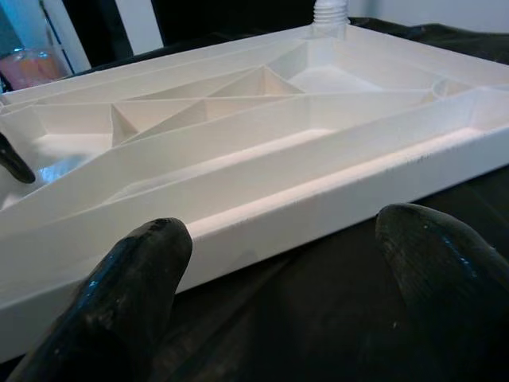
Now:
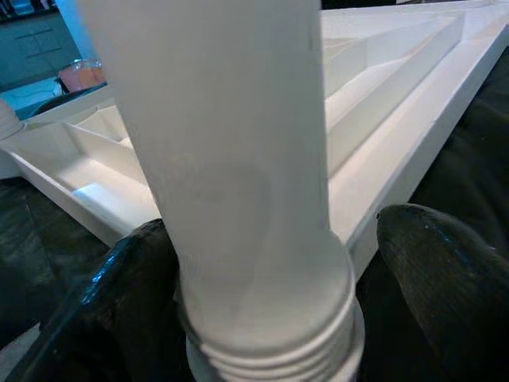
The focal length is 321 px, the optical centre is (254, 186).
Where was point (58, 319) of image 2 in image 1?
on the gripper
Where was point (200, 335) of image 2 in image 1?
out of view
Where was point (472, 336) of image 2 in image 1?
on the gripper
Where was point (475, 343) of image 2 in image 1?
on the gripper
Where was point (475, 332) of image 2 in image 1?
on the gripper
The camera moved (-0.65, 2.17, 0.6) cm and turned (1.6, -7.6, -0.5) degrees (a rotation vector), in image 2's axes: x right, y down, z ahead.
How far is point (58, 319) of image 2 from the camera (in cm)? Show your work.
Same point in image 1: it moves with the camera, so can't triangulate
Depth ~ 5.8 cm
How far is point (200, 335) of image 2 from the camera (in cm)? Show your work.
Same point in image 1: out of view, so can't triangulate
Depth ~ 7.2 cm
